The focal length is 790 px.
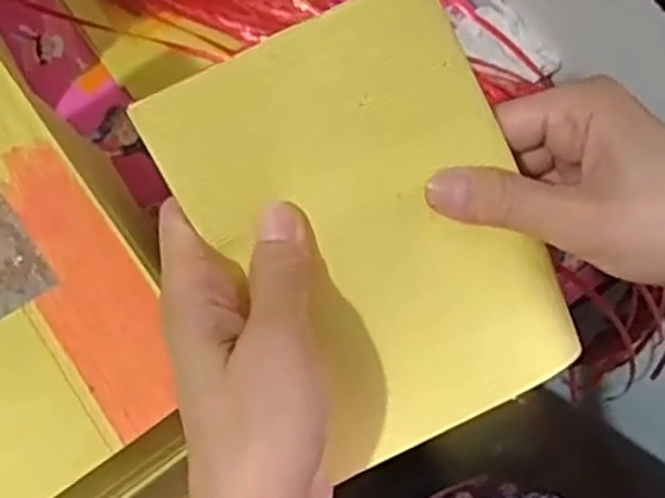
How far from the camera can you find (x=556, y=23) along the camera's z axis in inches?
19.75

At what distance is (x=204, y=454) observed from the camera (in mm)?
251

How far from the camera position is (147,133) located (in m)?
0.279

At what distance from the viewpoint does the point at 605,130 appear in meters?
0.277

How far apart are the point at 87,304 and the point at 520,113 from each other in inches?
7.47

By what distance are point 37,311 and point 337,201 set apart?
0.132 metres

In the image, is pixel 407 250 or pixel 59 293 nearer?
pixel 407 250

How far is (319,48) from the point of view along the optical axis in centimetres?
28.2

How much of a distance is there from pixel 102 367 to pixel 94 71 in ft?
0.976

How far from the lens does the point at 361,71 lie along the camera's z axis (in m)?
0.284

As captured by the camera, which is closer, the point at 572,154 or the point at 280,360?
the point at 280,360

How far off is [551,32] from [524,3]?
28mm

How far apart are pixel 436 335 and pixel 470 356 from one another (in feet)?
0.048

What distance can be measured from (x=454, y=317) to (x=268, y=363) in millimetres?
80

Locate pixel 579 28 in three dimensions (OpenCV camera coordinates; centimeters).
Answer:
(15.5, -13.8, 48.1)

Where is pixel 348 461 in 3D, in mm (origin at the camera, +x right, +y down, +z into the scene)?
(6, 77, 291)

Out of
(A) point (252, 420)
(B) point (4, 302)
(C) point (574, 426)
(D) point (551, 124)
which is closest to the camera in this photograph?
(A) point (252, 420)

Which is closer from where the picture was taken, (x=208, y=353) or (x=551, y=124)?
(x=208, y=353)

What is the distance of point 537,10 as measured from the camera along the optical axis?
0.513 metres

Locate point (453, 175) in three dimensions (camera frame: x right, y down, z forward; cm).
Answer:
(4.5, -2.7, 28.7)

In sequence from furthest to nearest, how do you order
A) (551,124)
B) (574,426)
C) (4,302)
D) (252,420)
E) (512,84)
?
(574,426) → (512,84) → (4,302) → (551,124) → (252,420)

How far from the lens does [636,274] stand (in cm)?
27.8

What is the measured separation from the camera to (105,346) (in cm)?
32.2
